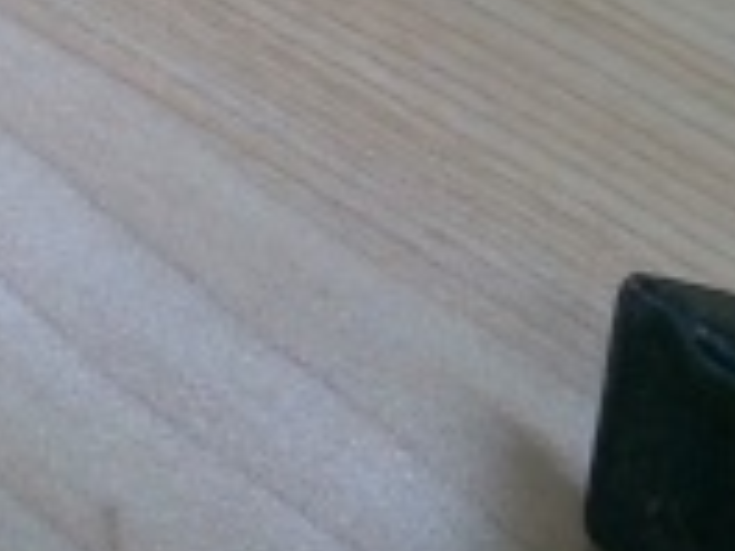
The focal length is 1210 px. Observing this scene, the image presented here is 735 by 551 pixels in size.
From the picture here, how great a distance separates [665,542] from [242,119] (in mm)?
59

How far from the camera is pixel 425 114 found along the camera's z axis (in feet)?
0.43

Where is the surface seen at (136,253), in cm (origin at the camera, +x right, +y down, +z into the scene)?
(-2.2, -0.2, 11.5)

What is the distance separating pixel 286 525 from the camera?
0.11m

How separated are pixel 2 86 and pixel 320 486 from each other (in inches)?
2.04

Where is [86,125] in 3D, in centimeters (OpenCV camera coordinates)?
(-2.8, -1.5, 12.1)

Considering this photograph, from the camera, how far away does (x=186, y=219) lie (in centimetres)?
11.8

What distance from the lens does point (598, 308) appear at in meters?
0.12

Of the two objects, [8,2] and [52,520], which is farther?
[8,2]

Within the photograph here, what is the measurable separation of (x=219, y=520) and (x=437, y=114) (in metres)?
0.05

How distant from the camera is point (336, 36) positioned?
0.13m

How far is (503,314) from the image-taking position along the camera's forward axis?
0.12 m

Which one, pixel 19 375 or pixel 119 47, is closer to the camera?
pixel 19 375

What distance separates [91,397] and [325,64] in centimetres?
4.6

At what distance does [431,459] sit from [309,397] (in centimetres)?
1.2

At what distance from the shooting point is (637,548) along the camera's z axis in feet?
0.32

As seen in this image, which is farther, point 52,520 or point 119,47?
point 119,47

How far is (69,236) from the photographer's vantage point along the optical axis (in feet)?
0.37

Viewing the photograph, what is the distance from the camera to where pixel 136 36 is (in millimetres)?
128

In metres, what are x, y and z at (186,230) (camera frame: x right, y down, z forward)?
(-0.018, -0.004, 0.118)
